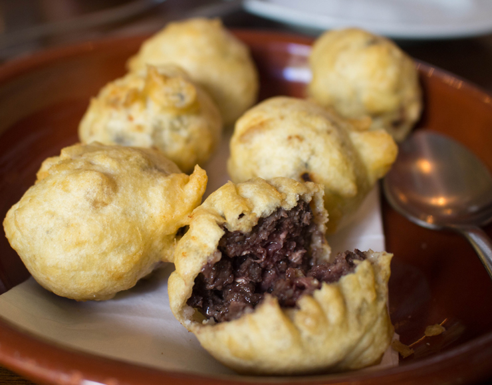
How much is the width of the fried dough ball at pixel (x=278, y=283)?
50 mm

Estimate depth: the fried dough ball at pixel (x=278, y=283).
141 mm

